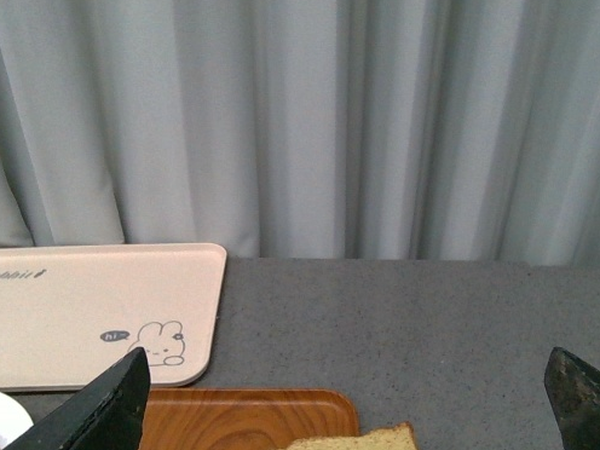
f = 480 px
Q1. What's the distance to pixel (x=376, y=271) from the camera position? [millimeters]
A1. 660 millimetres

Q2. Find the distance between pixel (x=246, y=38) and pixel (x=524, y=275). [millimeters]
A2. 470 millimetres

Q3. Where along the depth axis is pixel (x=246, y=38), counting from the camera? [millimeters]
A3. 566 millimetres

Q4. Between pixel (x=241, y=29) and pixel (x=32, y=157), how far is it? [millimeters]
A4. 306 millimetres

Q5. Estimate the distance from the camera to pixel (x=32, y=157). [millimeters]
A5. 604 millimetres

